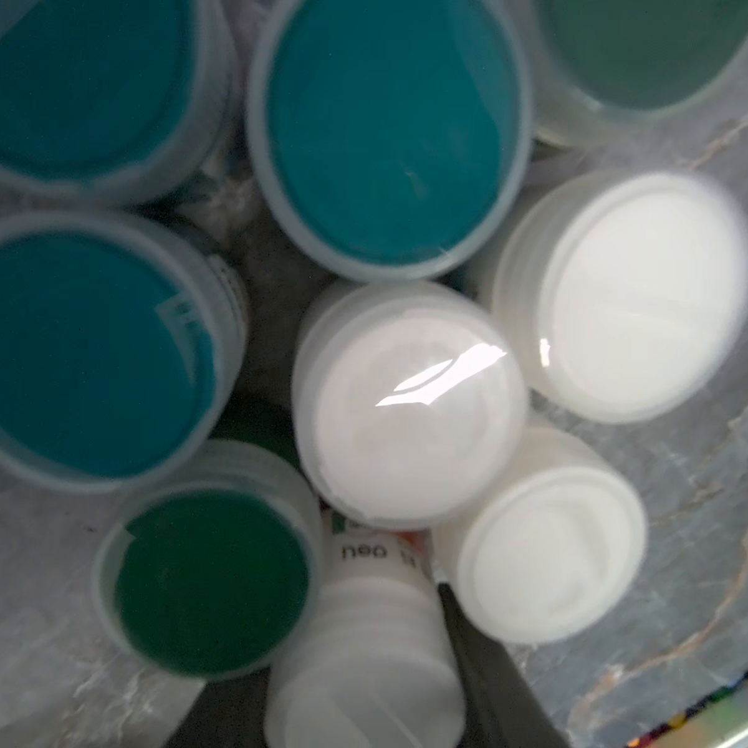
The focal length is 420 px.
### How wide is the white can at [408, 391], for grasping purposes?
34 millimeters

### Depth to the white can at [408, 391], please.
57 millimeters

